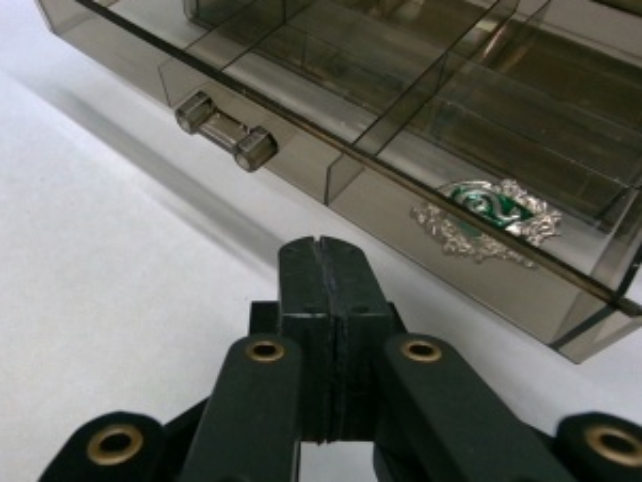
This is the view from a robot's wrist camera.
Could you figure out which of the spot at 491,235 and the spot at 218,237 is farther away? spot at 218,237
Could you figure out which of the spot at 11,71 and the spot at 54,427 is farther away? spot at 11,71
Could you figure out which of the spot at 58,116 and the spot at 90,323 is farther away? spot at 58,116
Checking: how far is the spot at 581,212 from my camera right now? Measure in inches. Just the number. 7.3
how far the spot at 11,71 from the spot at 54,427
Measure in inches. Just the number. 7.1
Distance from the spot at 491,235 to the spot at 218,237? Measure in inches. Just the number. 3.7
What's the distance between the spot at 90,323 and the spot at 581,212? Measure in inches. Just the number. 7.1
